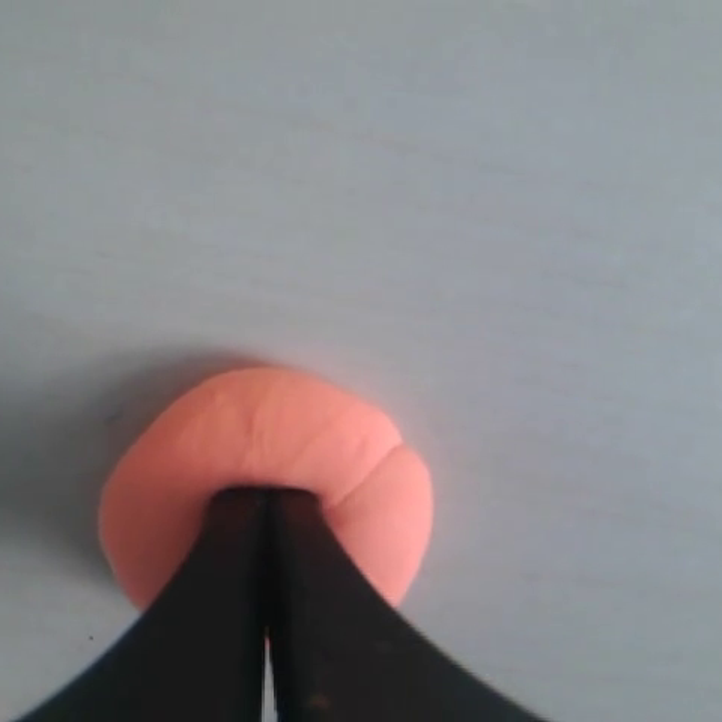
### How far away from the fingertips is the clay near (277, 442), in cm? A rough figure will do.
Straight-line range from the fingertips to the clay near (277, 442): 2 cm.

